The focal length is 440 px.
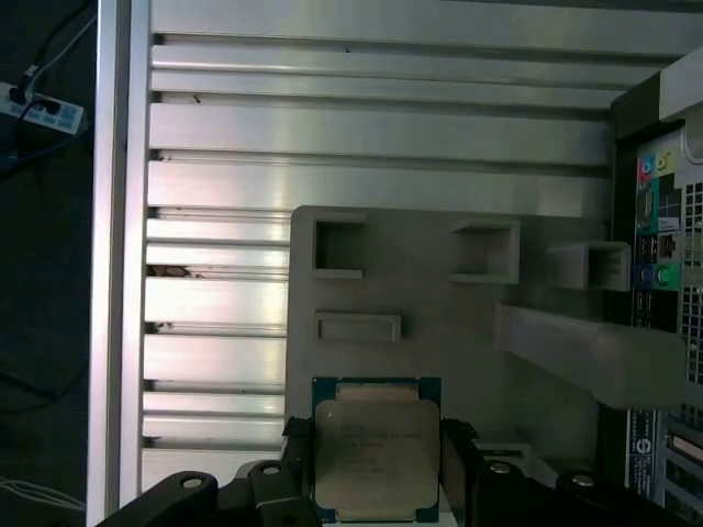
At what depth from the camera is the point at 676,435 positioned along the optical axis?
0.267 m

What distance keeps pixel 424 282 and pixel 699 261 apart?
0.154m

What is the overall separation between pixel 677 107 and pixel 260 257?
0.262 m

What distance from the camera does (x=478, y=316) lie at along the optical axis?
29.6cm

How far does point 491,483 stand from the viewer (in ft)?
0.339

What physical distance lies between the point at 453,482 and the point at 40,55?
4.600ft

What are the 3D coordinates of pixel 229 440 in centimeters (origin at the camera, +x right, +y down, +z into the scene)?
(-8.5, 12.0, 30.1)

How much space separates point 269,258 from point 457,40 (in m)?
0.200

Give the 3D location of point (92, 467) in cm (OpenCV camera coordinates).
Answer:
(-17.8, 13.7, 29.6)

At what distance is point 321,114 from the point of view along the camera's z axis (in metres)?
0.298

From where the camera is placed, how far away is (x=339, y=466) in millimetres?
143

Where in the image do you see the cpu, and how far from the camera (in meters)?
[378,466], 0.143 meters

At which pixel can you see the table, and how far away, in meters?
[363, 120], 0.299 meters

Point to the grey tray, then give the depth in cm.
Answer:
[439, 298], 29.6 cm

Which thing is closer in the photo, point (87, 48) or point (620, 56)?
point (620, 56)

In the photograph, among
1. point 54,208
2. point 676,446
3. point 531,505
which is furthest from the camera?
point 54,208

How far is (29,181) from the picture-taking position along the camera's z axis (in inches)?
42.74

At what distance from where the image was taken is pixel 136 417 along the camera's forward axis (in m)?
0.298

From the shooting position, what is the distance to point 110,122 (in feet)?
0.966

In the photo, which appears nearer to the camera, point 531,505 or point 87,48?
point 531,505
